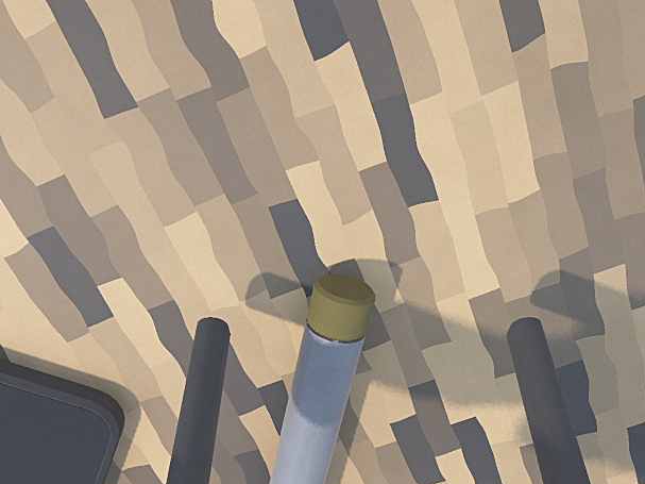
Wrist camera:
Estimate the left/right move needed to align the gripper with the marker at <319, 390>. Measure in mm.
Left: 13 mm
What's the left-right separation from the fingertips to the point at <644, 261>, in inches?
Right: 3.0 in
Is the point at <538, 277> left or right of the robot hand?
Right
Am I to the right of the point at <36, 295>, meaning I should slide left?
Yep
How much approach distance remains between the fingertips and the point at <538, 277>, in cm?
1.7 cm
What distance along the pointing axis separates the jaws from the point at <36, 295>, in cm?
1.3 cm
